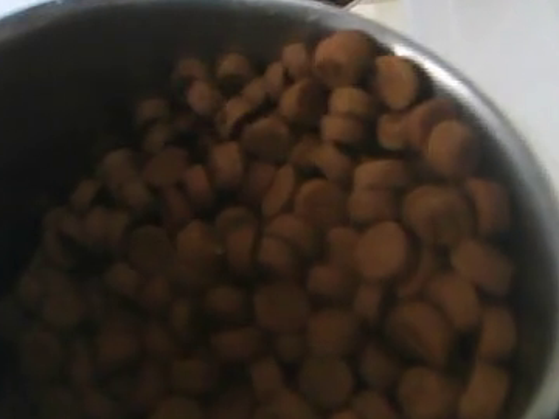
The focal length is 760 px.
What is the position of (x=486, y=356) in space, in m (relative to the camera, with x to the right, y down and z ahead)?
(0.024, 0.017, 0.095)

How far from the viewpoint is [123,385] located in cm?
10.0

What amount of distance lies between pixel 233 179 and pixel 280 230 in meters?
0.01

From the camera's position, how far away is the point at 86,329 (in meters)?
0.10

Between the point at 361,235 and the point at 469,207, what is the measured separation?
0.048 ft

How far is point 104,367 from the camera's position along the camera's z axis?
100 mm

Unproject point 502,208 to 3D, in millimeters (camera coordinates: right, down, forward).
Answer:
(28, 0, 101)

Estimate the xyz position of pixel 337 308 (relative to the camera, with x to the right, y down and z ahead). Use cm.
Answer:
(0.8, 1.3, 10.4)

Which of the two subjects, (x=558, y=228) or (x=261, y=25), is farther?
(x=261, y=25)

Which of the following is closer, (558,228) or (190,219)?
(558,228)

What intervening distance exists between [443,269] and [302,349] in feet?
0.07

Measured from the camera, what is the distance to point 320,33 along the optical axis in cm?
11.7

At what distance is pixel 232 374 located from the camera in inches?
4.02

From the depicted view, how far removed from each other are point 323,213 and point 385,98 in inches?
0.77

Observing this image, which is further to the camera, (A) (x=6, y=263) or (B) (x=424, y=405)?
(A) (x=6, y=263)

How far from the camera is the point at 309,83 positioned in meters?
0.12

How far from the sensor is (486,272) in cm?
10.0

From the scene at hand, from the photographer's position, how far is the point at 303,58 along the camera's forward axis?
0.12m

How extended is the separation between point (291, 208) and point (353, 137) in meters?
0.01

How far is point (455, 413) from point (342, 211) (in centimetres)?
3.0

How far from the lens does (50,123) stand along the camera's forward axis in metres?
0.12
